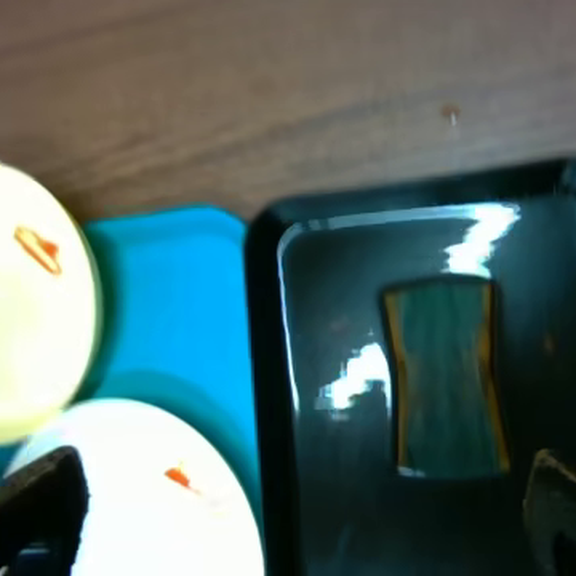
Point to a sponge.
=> (x=447, y=380)
